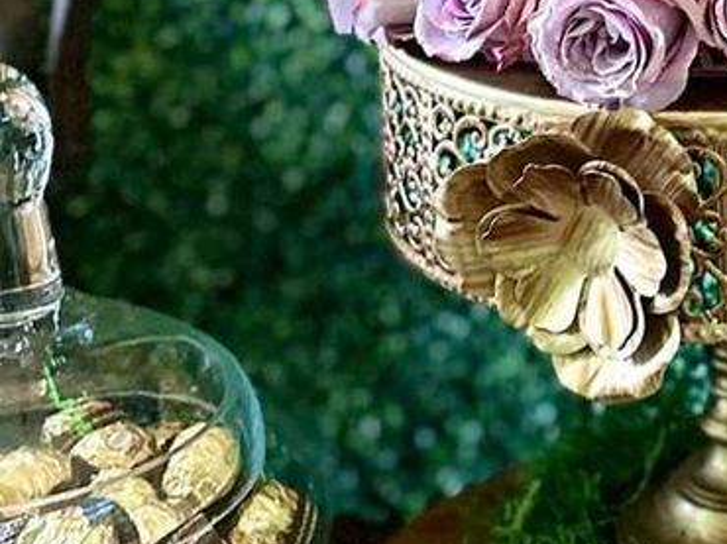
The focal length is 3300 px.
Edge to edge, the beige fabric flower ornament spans 4 inches.
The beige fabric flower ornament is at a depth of 47 inches.
